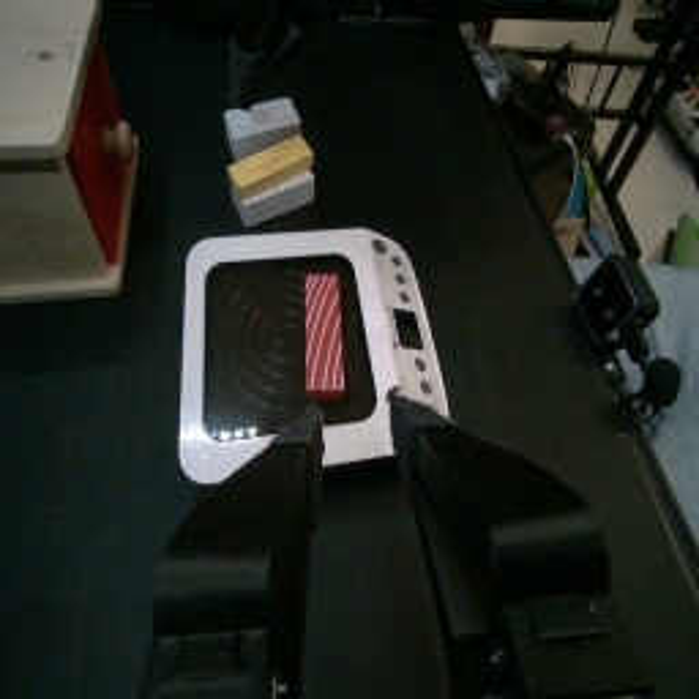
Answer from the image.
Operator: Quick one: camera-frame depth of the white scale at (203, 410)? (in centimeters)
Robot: 26cm
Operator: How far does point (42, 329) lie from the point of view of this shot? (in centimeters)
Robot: 31cm
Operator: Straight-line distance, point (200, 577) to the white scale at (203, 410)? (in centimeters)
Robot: 20cm
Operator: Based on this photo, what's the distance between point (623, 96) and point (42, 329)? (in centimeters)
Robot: 197cm
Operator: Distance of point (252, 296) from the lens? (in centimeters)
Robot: 31cm
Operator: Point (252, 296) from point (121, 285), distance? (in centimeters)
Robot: 12cm
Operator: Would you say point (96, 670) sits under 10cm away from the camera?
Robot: No
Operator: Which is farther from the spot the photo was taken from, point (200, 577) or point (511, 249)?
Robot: Point (511, 249)
